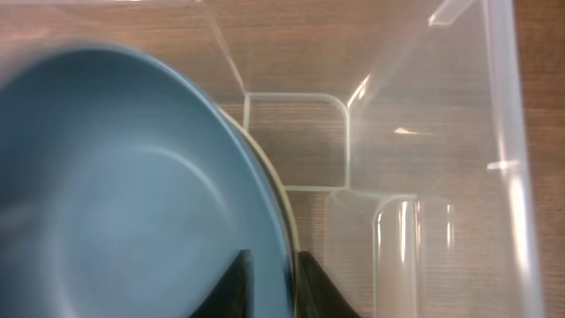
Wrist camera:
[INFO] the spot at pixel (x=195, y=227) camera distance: 0.146 m
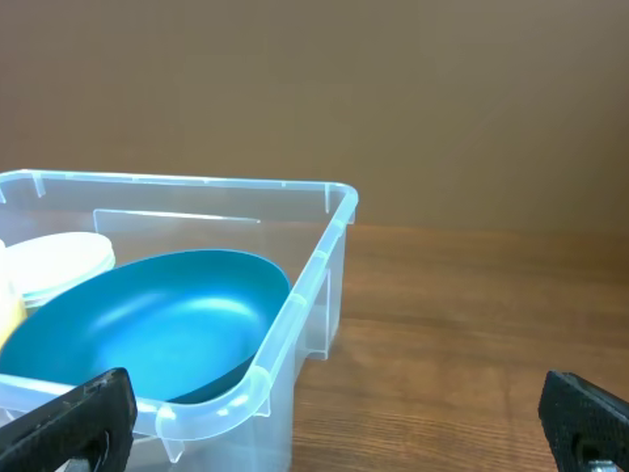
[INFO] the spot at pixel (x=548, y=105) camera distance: 0.512 m
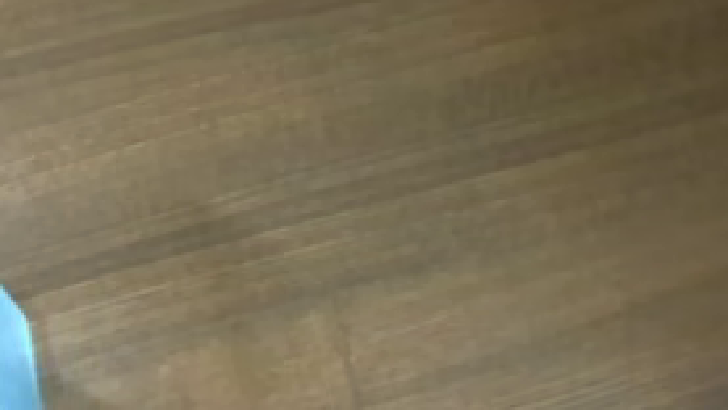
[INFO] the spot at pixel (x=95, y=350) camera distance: 0.425 m
